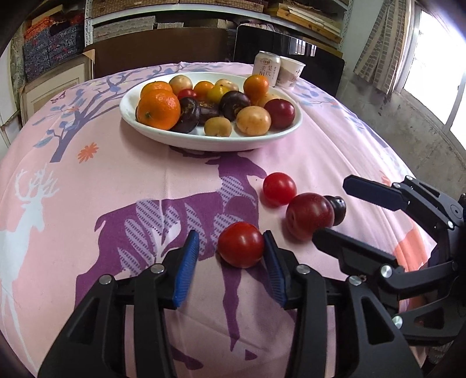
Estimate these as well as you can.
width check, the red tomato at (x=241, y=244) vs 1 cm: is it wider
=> Yes
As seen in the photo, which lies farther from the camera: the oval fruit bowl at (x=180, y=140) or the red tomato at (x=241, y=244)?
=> oval fruit bowl
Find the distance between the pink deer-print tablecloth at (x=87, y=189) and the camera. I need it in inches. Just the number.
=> 5
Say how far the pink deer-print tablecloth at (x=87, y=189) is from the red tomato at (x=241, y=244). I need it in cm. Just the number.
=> 15
